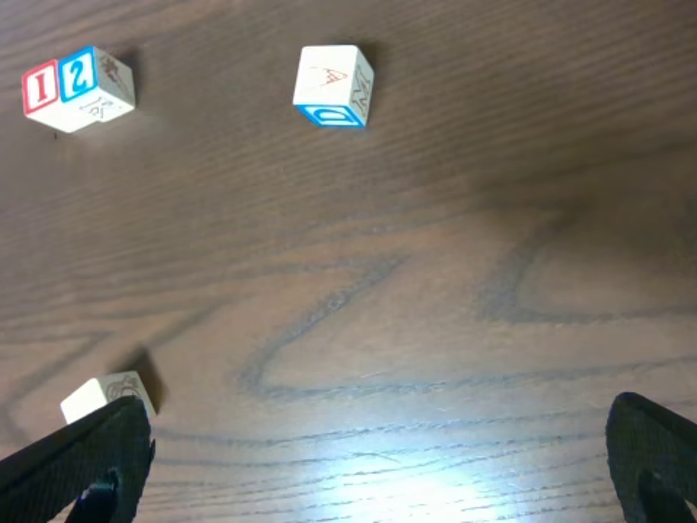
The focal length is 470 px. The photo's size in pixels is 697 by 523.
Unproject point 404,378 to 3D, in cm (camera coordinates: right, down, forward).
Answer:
(2.8, 5.7, 22.9)

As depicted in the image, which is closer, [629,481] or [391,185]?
[629,481]

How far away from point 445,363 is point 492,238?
64 millimetres

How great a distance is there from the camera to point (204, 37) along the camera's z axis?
11.62 inches

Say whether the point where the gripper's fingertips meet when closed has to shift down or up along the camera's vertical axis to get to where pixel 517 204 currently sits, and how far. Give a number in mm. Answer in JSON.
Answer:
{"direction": "up", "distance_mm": 61}

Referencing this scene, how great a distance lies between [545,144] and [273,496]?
8.79 inches

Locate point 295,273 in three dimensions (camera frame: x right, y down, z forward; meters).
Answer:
(-0.028, 0.007, 0.256)

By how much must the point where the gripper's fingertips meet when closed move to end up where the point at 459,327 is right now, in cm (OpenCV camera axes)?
(4.8, -0.3, 12.7)

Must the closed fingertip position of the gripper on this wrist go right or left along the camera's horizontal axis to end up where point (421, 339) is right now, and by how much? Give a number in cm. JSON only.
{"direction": "right", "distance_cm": 3.1}

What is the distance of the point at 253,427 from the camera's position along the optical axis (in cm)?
25.6

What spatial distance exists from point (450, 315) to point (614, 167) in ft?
0.327

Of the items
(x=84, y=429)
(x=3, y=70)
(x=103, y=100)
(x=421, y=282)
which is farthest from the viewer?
(x=3, y=70)

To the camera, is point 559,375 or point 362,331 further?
point 362,331

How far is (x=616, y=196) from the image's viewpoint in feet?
0.665

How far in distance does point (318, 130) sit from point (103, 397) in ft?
0.606

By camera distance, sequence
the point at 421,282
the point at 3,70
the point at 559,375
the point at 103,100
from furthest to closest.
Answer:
the point at 3,70 → the point at 103,100 → the point at 421,282 → the point at 559,375

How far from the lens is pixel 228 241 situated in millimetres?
273

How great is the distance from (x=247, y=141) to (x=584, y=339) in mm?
206

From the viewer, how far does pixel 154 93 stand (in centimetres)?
30.4

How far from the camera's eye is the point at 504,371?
213 millimetres

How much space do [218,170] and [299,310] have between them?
3.87 inches

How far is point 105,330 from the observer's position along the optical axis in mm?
300

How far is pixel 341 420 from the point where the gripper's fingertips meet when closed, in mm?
151

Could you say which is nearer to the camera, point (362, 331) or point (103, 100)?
point (362, 331)

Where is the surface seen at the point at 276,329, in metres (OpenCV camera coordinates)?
(-0.038, 0.036, 0.257)

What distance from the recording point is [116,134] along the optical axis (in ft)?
1.026

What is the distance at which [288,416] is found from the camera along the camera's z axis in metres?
0.249
